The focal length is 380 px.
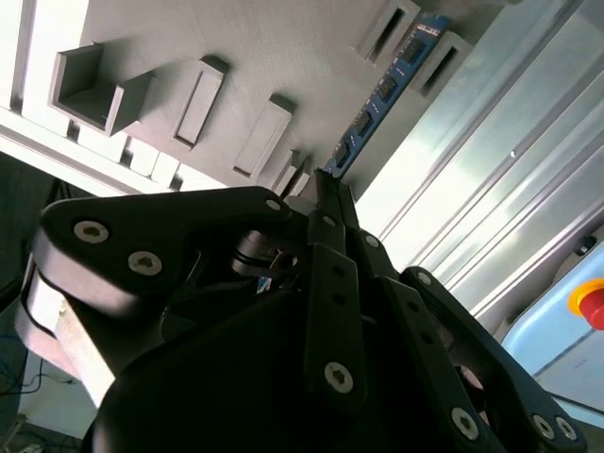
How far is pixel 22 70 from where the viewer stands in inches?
9.62

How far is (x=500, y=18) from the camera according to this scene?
0.212m

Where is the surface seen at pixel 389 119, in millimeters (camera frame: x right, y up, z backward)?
(57, 67, -241)

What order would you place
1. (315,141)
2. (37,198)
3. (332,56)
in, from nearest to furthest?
(332,56), (315,141), (37,198)

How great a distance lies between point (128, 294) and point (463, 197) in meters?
0.257

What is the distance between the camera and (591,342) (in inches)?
11.63

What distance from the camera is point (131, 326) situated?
2.91 inches

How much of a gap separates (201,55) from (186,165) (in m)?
0.080

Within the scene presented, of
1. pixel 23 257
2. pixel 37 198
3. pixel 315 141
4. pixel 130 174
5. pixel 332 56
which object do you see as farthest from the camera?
pixel 23 257

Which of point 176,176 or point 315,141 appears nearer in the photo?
point 315,141

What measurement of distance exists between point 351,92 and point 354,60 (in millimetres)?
18

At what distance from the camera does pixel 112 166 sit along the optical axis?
277 mm

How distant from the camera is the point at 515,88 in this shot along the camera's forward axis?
232 mm

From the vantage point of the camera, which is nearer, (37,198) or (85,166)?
(85,166)

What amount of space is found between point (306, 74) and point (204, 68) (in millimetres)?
61

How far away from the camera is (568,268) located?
275 millimetres

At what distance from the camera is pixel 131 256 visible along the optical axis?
0.245 ft

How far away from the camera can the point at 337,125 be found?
0.245 meters

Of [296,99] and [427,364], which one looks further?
[296,99]

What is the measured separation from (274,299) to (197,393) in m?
0.031

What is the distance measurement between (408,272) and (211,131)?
0.574ft

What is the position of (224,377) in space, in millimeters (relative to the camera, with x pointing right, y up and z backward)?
(-13, -27, -65)

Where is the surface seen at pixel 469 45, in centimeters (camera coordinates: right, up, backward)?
(8.8, 9.3, -19.4)
